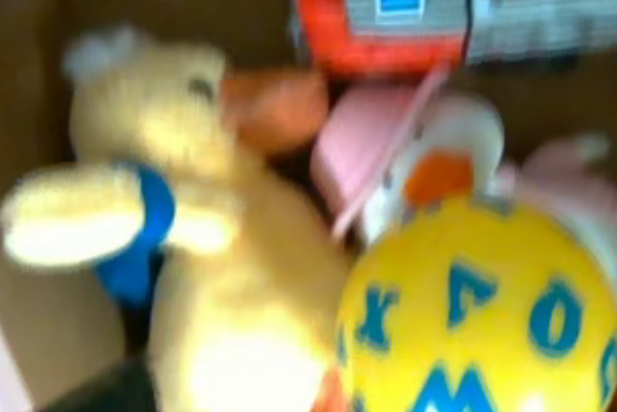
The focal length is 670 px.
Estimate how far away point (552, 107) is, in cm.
22.3
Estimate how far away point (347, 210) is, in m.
0.181
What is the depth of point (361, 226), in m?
0.183
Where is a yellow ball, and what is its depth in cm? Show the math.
Position in the image: (482, 326)
Edge pixels: (355, 407), (606, 281)
Size in the image = √((606 − 355)² + (407 − 281)²) = 281 px
Real size ≈ 6.0 cm
Distance from the camera = focal length × real size / size in the image = 670 × 6.0 / 281 = 14.3 cm
